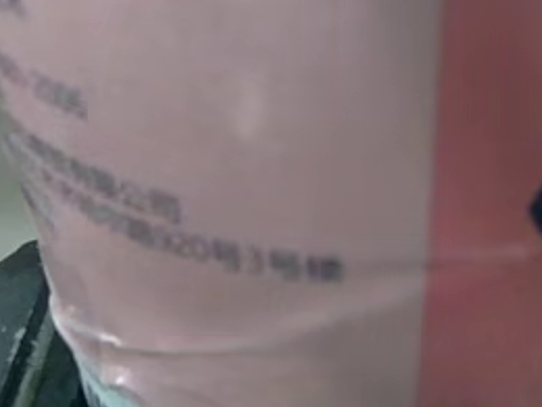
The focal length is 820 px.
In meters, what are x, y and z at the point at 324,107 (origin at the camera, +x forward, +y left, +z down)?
(0.046, -0.003, -0.005)

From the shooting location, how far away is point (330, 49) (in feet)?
0.145

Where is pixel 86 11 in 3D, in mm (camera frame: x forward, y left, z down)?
(48, 11, -11)

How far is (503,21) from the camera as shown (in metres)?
0.043

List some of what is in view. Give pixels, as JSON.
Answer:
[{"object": "tube", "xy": [413, 82]}]

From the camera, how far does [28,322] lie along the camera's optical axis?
6.7 cm

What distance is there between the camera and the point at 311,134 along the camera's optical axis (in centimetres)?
4.7

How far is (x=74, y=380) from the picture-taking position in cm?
6.5

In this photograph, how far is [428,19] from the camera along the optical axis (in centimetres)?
4.3

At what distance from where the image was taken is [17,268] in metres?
0.073

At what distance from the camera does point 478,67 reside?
44mm
